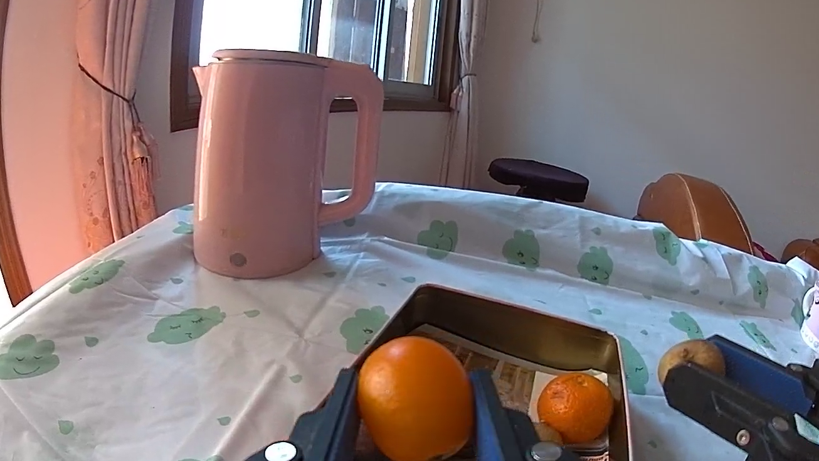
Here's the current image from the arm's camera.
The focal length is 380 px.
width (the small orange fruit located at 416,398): 32 mm
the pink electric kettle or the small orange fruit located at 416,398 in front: the small orange fruit
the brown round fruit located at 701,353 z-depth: 112 mm
